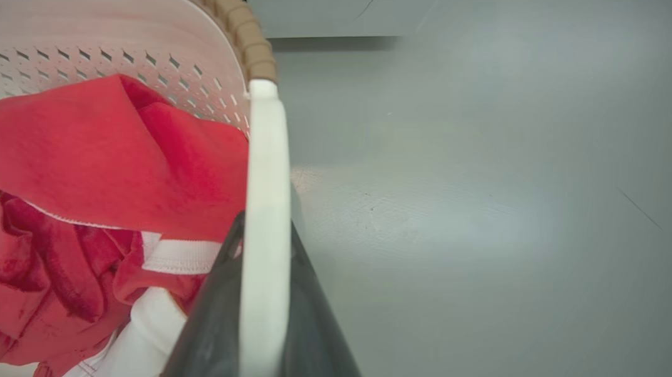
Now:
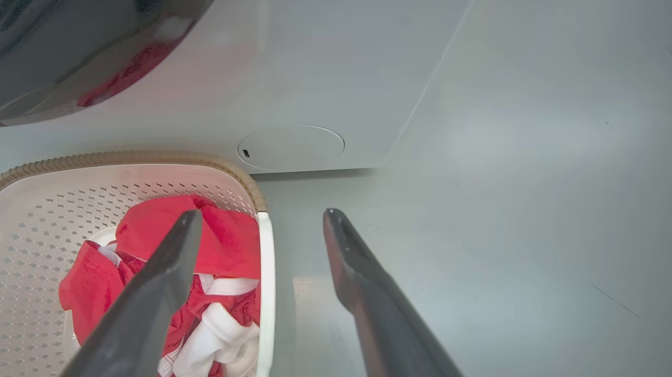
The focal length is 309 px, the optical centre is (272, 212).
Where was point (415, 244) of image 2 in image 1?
[511, 94]
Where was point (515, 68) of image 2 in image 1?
out of view
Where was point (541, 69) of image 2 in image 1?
out of view
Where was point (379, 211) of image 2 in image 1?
[457, 35]
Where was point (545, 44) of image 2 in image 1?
out of view
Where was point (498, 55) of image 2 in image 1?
out of view
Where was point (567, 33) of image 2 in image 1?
out of view
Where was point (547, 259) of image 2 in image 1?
out of view
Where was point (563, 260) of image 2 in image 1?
out of view
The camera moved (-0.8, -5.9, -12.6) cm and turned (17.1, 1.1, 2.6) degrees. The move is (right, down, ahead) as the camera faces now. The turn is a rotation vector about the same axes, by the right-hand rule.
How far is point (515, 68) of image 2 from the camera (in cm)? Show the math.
Same point in image 1: out of view, so can't triangulate
Depth by eye ≈ 38.0 cm
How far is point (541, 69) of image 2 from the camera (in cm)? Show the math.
Same point in image 1: out of view, so can't triangulate
Depth by eye ≈ 37.3 cm
